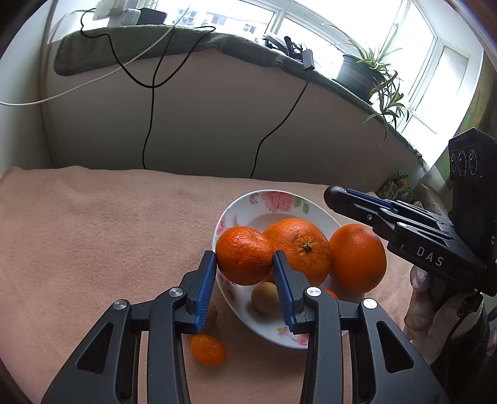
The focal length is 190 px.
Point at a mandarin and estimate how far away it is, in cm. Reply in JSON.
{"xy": [244, 255], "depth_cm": 10.9}
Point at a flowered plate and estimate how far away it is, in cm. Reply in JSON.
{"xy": [245, 202], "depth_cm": 20.3}
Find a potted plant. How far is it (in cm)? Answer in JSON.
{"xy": [370, 71], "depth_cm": 30.8}
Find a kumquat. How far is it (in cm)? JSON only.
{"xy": [208, 350], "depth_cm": 10.5}
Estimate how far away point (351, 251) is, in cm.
15.2
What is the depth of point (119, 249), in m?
0.148
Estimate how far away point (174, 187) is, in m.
0.221
